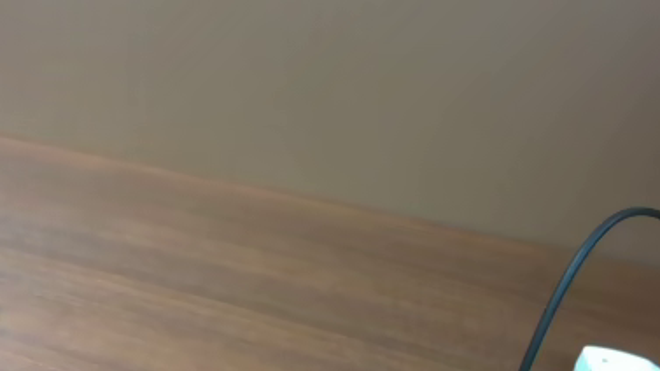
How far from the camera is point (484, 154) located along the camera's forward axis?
1.977ft

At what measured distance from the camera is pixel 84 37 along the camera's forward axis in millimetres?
621

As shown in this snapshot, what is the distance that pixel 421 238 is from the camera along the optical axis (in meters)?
0.590

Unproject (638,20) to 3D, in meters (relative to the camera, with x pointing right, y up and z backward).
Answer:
(0.268, 0.145, -0.538)

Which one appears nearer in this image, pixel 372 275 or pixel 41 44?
pixel 372 275

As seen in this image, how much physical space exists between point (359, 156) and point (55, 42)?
0.374 meters

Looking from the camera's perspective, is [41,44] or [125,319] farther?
[41,44]

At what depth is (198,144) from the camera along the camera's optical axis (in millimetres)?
647

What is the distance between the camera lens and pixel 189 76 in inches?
24.36

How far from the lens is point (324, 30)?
57.9 cm

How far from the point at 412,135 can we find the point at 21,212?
1.306 ft

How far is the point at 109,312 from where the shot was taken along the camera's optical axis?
0.399 metres

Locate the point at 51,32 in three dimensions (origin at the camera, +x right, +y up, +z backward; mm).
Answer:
(-322, 178, -625)

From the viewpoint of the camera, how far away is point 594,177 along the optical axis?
0.596 metres

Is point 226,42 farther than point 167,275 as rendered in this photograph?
Yes

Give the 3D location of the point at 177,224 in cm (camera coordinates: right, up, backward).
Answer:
(-14.9, -3.8, -53.8)

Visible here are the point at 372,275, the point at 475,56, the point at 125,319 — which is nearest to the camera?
the point at 125,319

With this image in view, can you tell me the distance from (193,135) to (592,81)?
41.1 cm

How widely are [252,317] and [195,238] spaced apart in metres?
0.127

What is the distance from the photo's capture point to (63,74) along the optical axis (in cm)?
64.2

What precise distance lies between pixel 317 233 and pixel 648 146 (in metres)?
0.324

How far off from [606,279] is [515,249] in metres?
0.084

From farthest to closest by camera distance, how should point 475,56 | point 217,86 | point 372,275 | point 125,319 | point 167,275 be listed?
point 217,86 > point 475,56 > point 372,275 > point 167,275 > point 125,319
